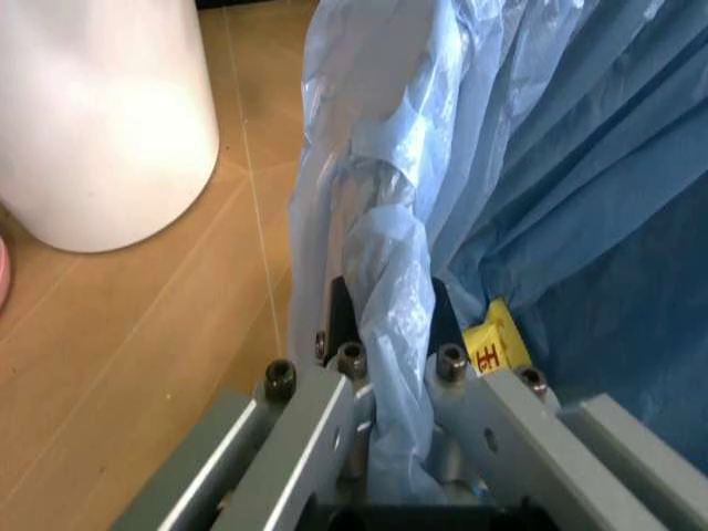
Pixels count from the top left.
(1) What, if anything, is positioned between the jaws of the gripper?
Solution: A piece of thin, translucent plastic is between the jaws of the gripper.
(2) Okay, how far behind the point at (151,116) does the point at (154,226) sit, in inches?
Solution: Around 3.6 in deeper.
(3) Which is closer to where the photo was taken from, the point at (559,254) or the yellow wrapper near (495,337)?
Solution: That would be the point at (559,254).
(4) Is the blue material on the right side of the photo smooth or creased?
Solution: The blue material is creased.
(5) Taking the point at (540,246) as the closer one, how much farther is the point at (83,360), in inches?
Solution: It's 10.1 in deeper.
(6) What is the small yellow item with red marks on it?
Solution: It appears to be a wrapper or small packet.
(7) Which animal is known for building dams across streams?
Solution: The beaver
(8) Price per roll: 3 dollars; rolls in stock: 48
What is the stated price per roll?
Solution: 3 dollars
